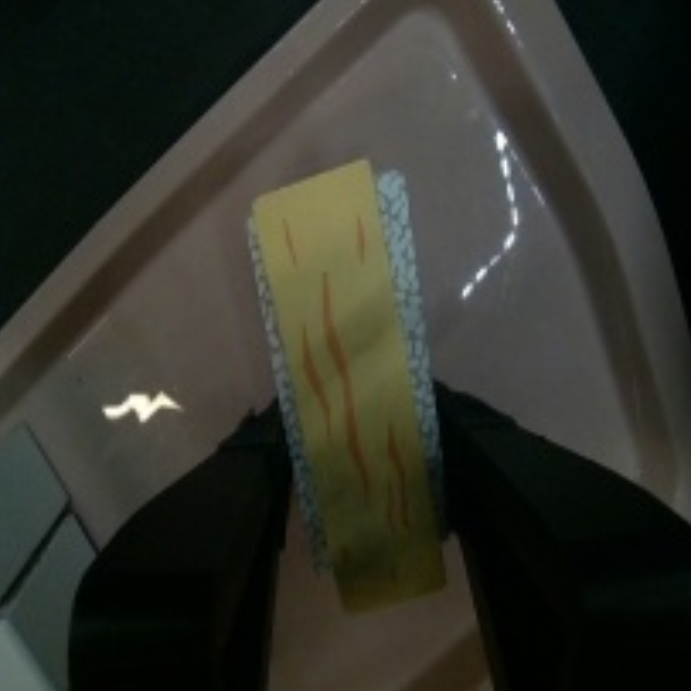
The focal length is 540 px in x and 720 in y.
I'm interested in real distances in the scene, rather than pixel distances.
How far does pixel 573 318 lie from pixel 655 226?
27 millimetres

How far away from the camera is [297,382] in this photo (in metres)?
0.11

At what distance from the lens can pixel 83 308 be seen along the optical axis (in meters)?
0.13

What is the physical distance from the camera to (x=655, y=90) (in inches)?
5.63

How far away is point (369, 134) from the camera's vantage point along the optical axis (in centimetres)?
13.9

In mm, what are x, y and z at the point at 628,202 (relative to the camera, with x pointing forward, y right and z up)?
(141, 74, 28)

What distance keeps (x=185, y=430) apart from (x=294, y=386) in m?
0.05

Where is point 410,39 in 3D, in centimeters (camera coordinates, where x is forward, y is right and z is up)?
(13.5, 1.6, 5.8)

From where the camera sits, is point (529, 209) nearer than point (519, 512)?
No

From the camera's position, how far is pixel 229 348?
0.14m

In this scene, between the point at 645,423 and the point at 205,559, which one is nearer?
the point at 205,559

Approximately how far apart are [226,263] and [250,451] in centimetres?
4.6

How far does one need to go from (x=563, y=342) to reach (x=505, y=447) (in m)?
0.06

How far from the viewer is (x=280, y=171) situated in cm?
13.9

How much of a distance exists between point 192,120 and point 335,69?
0.04m

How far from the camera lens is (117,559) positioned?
7.7cm

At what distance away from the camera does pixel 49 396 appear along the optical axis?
0.14m

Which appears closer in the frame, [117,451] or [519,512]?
[519,512]

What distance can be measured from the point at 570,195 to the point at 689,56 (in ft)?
0.14

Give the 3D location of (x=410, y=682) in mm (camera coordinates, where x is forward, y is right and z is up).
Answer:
(168, 20, -80)

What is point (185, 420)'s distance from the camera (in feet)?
0.48
